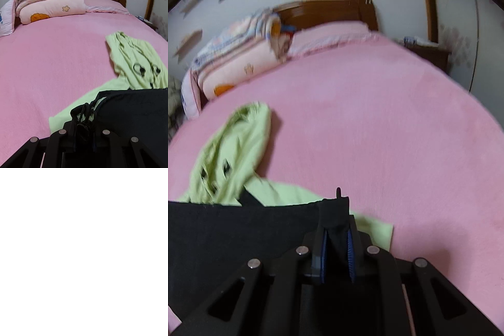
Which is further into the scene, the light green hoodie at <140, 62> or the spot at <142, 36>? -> The spot at <142, 36> is further.
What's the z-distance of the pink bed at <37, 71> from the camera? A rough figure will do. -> Roughly 25 centimetres.
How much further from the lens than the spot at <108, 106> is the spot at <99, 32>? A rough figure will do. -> About 28 centimetres further away.
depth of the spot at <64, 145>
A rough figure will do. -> Somewhere near 6 centimetres.
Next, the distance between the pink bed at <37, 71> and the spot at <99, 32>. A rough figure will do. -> It comes to 36 centimetres.
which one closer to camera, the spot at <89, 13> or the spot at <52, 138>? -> The spot at <52, 138>, by the look of it.
